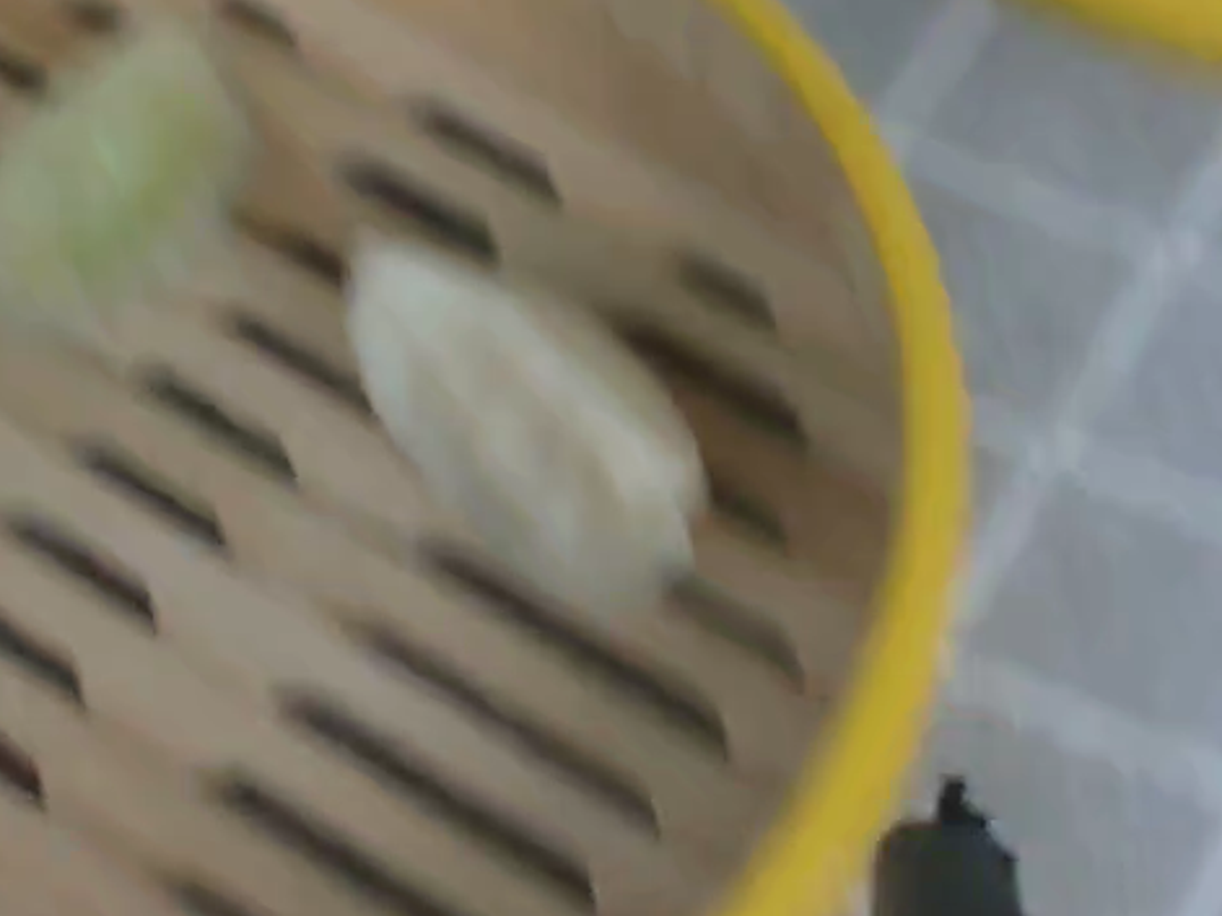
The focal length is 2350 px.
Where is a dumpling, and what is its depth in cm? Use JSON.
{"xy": [527, 413], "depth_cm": 29.2}
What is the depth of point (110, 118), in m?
0.324
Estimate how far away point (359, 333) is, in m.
0.309
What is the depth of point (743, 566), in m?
0.299
